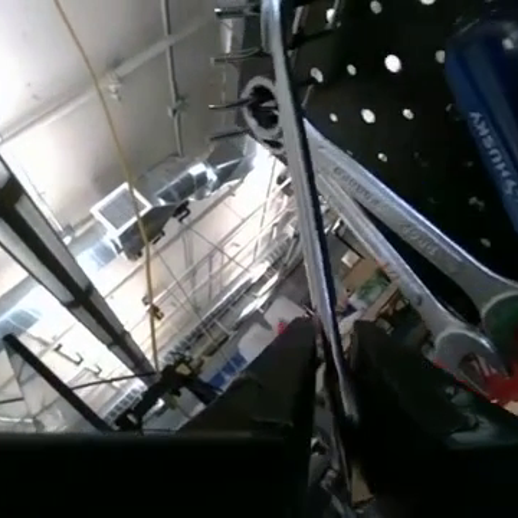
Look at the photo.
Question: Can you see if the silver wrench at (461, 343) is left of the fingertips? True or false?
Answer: false

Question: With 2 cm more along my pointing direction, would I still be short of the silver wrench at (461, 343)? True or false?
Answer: true

